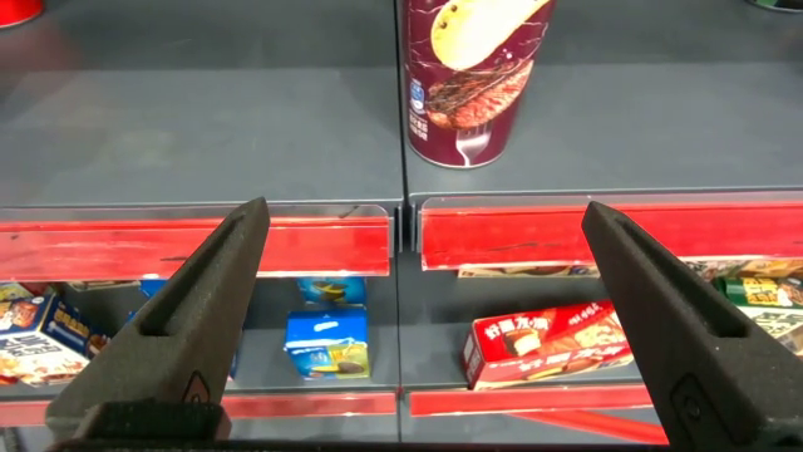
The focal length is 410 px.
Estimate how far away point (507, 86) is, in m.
0.218
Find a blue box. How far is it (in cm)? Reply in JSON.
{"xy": [328, 333], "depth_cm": 48.9}
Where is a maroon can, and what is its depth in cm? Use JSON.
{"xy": [472, 38], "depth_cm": 19.7}
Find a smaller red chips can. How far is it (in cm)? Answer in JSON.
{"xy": [533, 345], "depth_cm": 49.6}
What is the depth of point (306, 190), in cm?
25.0
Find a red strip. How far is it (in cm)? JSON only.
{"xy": [604, 422], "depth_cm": 80.8}
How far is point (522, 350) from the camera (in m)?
0.493
